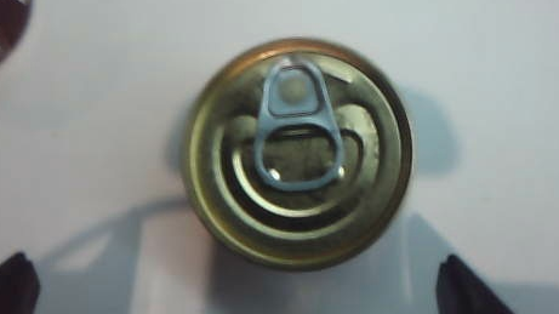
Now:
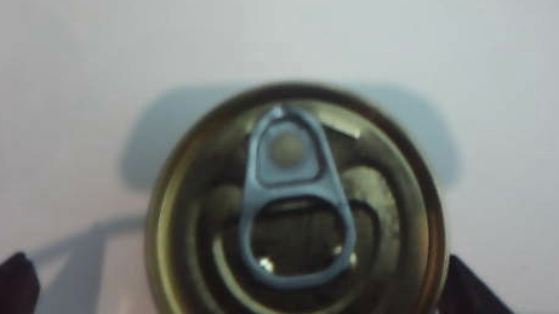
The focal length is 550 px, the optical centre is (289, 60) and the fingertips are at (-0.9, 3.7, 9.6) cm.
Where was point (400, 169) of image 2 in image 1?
[382, 106]
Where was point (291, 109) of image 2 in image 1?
[298, 60]
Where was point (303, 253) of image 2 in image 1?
[303, 167]
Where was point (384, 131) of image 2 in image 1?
[371, 78]
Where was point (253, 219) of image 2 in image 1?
[265, 140]
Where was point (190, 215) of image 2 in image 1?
[216, 135]
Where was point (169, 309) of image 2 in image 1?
[198, 203]
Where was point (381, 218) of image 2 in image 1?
[365, 143]
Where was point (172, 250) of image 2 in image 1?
[201, 161]
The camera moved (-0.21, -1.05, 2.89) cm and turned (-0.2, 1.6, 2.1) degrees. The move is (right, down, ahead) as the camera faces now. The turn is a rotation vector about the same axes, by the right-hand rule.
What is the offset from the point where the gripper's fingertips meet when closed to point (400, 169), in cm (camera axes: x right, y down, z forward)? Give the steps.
Same point in image 1: (382, 106)
Lens distortion: small
Corrected for the turn = (382, 106) rotated by (0.2, -1.6, -2.1) degrees = (368, 101)
Parallax in y = 101 - 169 = -68 px
Pixels from centre = 101 - 60 = 41 px
Depth = (focal length * move down - pixels from centre * move ahead) / parallax = (550 * (-1.05) - 41 * 2.89) / (-68) = (-577.5 - 118.49) / (-68) = -695.99 / (-68) = 10.2 cm
Right of the camera = (x - centre x) * depth / focal length = (400 - 289) * 10.2 / 550 = 2.1 cm
Down from the camera = (y - centre y) * depth / focal length = (169 - 60) * 10.2 / 550 = 2.0 cm
From the fingertips = (right, down, depth) - fingertips = (2.1, 2.0, 10.2) - (-0.9, 3.7, 9.6) = (3.0, -1.7, 0.6) cm
If I closed now, would that point be between the fingertips? maybe
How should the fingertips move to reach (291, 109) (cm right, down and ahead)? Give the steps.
Same point in image 1: (298, 60)
Lens distortion: small
Corrected for the turn = (298, 60) rotated by (0.2, -1.6, -2.1) degrees = (283, 58)
Parallax in y = 58 - 109 = -51 px
Pixels from centre = 58 - 60 = -2 px
Depth = (focal length * move down - pixels from centre * move ahead) / parallax = (550 * (-1.05) - (-2) * 2.89) / (-51) = (-577.5 - (-5.78)) / (-51) = -571.72 / (-51) = 11.2 cm
Right of the camera = (x - centre x) * depth / focal length = (291 - 289) * 11.2 / 550 = 0.0 cm
Down from the camera = (y - centre y) * depth / focal length = (109 - 60) * 11.2 / 550 = 1.0 cm
From the fingertips = (right, down, depth) - fingertips = (0.0, 1.0, 11.2) - (-0.9, 3.7, 9.6) = (0.9, -2.7, 1.6) cm
If I closed now, would that point be between the fingertips? no
